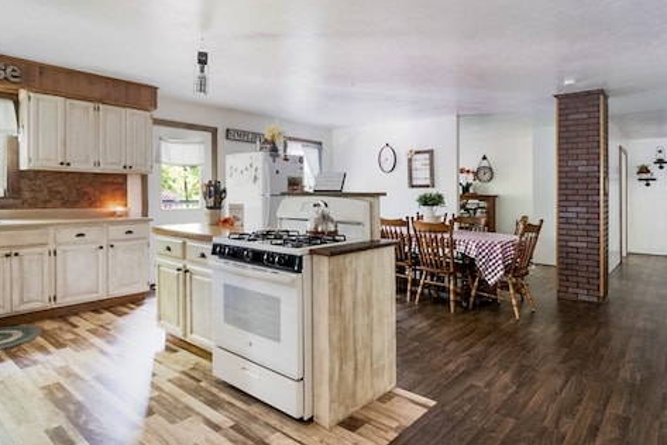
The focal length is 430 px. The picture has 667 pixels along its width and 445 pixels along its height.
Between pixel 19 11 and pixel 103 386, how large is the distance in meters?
2.47

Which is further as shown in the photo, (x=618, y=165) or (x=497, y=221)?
(x=497, y=221)

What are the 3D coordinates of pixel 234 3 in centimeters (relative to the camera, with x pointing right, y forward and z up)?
(-61, 259, 135)

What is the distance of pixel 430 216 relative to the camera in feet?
19.4

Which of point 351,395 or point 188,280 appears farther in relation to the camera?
point 188,280

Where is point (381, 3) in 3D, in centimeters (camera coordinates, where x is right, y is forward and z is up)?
(29, 262, 135)

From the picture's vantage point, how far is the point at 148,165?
4.77 metres

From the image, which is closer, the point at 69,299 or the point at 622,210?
the point at 69,299

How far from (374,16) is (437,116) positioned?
389 centimetres

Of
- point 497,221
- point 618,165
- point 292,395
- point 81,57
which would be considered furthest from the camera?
point 497,221

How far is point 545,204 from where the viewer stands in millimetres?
7104

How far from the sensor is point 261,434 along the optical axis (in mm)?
2151

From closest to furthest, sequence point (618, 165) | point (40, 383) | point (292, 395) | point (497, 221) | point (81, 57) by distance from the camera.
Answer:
1. point (292, 395)
2. point (40, 383)
3. point (81, 57)
4. point (618, 165)
5. point (497, 221)

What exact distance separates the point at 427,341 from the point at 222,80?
3219mm

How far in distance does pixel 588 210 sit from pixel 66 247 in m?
5.38

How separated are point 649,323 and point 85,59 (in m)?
5.63

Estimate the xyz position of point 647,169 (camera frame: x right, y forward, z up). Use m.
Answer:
(5.85, 8.25, 1.00)

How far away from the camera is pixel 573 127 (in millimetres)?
4857

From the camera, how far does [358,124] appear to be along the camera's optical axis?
23.9 feet

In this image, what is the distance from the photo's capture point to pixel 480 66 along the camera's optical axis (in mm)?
3926

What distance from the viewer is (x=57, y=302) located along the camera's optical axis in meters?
4.00

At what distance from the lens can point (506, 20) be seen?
9.43 ft

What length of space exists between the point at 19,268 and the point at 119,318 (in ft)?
3.16
